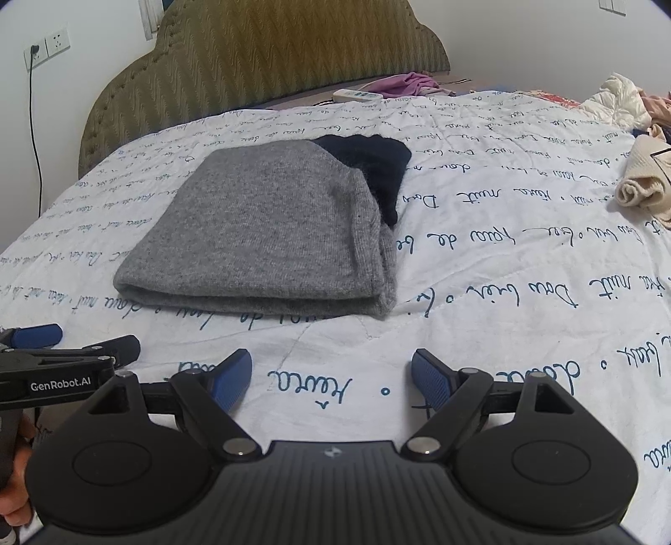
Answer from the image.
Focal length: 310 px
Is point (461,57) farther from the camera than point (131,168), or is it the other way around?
point (461,57)
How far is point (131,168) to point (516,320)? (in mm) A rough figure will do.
696 millimetres
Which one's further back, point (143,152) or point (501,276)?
point (143,152)
